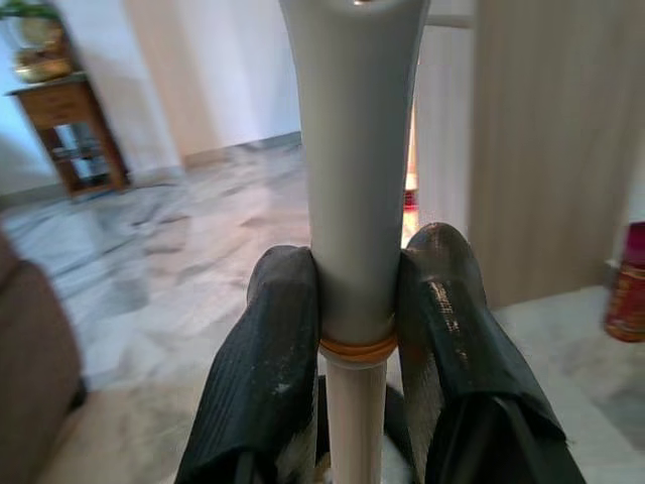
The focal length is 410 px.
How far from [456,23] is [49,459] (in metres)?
1.336

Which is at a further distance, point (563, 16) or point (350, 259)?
point (563, 16)

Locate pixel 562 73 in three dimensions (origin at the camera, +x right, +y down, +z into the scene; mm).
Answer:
(482, -346, 837)

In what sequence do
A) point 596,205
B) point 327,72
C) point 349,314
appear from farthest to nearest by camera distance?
1. point 596,205
2. point 349,314
3. point 327,72

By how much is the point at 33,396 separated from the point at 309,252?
40.19 inches

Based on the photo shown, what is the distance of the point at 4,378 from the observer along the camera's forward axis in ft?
2.591

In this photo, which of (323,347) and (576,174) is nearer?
(323,347)

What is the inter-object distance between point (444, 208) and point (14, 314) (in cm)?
103.4

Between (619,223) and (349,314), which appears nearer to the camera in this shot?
(349,314)

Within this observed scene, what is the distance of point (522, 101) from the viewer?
851 mm

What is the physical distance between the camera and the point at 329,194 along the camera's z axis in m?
0.077

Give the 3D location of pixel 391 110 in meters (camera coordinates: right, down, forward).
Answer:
(0.011, -0.023, 0.070)

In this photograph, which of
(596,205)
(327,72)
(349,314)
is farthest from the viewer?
(596,205)

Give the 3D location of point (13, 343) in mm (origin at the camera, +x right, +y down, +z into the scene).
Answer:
(-628, 203, 817)

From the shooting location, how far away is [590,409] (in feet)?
2.807

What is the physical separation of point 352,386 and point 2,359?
952mm

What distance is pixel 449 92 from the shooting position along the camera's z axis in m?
0.944

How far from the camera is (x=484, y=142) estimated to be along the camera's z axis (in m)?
0.880

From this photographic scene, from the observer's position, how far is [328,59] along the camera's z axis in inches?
2.54

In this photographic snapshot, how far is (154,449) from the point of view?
0.929 metres

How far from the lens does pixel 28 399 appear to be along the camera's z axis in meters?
0.833

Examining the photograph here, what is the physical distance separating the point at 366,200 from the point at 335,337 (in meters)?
0.034

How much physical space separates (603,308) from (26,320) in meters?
1.384
